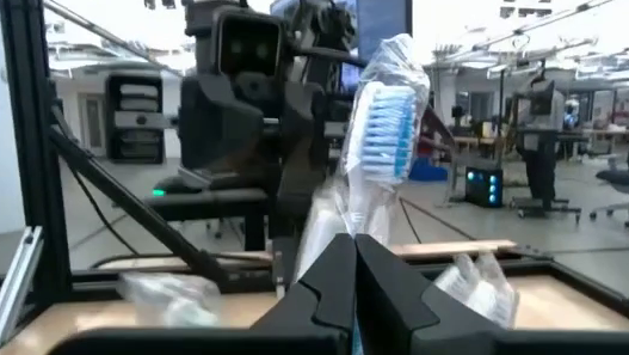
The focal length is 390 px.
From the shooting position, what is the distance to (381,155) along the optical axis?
0.123 meters

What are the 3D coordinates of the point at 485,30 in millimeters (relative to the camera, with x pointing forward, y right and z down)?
(5073, 2241, -1926)

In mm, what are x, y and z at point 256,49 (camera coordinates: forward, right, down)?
(282, -42, -93)

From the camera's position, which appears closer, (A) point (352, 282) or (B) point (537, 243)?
(A) point (352, 282)

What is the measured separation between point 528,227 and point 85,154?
4.303 m

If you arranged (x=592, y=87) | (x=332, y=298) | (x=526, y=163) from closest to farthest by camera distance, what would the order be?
(x=332, y=298)
(x=526, y=163)
(x=592, y=87)

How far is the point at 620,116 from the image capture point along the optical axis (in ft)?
15.695

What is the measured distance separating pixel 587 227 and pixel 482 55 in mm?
2555

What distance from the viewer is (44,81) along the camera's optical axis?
0.483 meters

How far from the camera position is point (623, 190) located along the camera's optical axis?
164.25 inches

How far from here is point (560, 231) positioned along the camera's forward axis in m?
3.803

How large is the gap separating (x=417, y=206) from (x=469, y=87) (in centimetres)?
184.7

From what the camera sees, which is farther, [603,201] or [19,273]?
[603,201]

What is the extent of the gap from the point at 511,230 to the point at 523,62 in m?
2.488

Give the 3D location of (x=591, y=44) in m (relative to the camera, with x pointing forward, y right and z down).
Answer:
(4.809, 3.464, -1.656)

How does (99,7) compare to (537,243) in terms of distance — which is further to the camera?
(99,7)

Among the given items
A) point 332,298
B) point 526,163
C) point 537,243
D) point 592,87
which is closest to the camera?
point 332,298

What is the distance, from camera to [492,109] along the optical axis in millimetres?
5260

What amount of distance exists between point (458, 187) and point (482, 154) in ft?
1.782

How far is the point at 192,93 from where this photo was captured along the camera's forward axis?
9.34 inches

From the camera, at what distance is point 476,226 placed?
13.232 feet

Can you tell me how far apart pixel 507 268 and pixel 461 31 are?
5.216 m

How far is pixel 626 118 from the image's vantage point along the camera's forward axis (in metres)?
4.767
